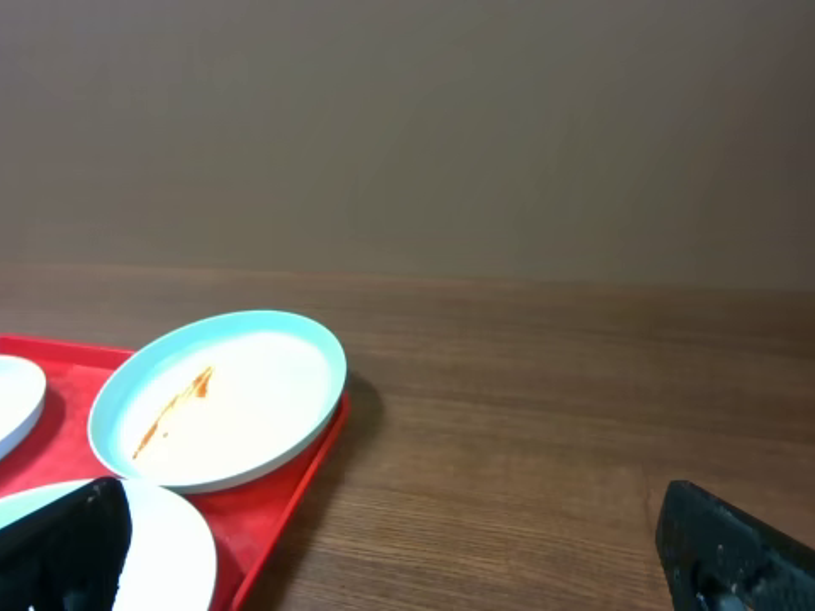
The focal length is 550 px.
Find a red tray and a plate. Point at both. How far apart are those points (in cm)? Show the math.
Red tray: pixel (247, 511), depth ~ 32.5 cm
Plate: pixel (197, 443), depth ~ 37.5 cm
Offset in the image plane ~ 5.4 cm
Depth offset = 37.5 - 32.5 = 5.0 cm
Total distance = sqrt(offset in the image plane**2 + depth offset**2) = sqrt(5.4**2 + 5.0**2) = 7.4 cm
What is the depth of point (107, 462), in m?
0.344
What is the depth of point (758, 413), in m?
0.383
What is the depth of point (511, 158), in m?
0.553
